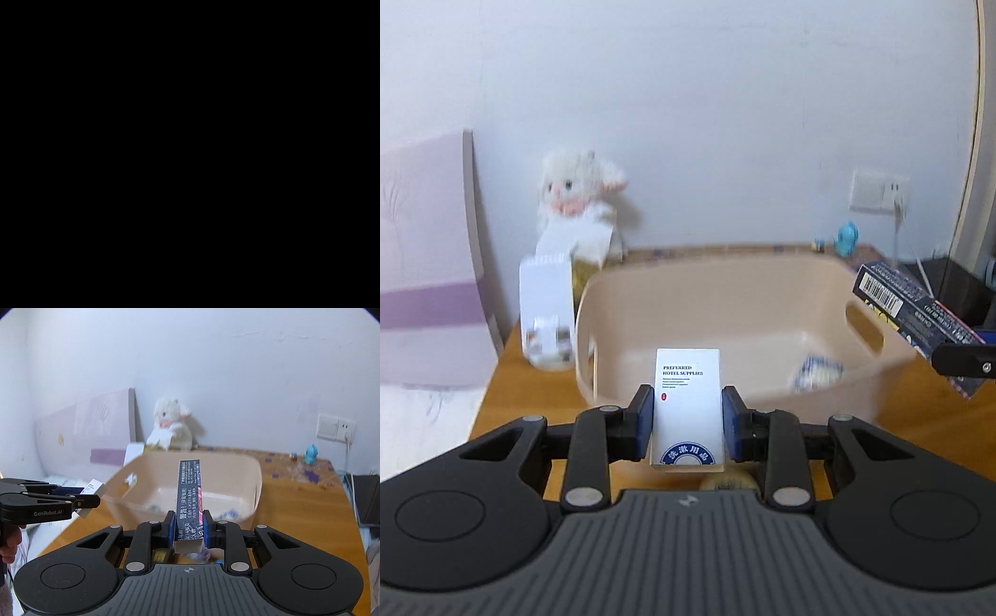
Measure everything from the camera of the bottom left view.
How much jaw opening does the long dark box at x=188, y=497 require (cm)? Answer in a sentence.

To fit around the long dark box at x=188, y=497, the fingers should spread 2.0 cm.

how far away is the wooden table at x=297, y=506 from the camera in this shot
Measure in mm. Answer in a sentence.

The wooden table at x=297, y=506 appears at a camera distance of 367 mm.

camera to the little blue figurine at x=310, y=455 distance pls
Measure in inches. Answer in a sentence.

From where the picture was taken, the little blue figurine at x=310, y=455 is about 19.9 in away.

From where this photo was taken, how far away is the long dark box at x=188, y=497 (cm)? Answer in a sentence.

The depth of the long dark box at x=188, y=497 is 14.4 cm.

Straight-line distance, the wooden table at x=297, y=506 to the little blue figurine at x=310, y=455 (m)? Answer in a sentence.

In the real scene, the wooden table at x=297, y=506 and the little blue figurine at x=310, y=455 are separated by 0.256 m, point to point.

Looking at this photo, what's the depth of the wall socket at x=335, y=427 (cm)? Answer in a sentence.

The wall socket at x=335, y=427 has a depth from the camera of 46.1 cm.

